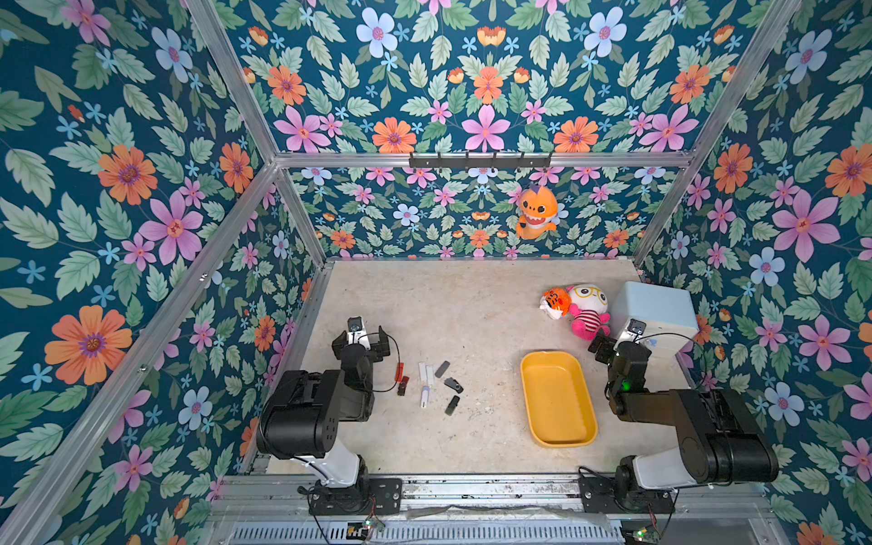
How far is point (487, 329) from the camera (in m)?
1.045
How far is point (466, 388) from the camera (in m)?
0.917
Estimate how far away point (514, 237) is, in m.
1.195
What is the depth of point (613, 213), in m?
1.116
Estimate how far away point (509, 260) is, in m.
1.241
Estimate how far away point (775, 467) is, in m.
0.433
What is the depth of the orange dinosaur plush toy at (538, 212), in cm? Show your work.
Edge pixels: (519, 212), (557, 212)
Actual size: about 11.4 cm
Size in the image = 557 - 519 = 38 px
Focal length: about 330 px
Distance from the camera = focal length * actual size / size in the image = 330 * 11.4 / 38 = 99.0 cm
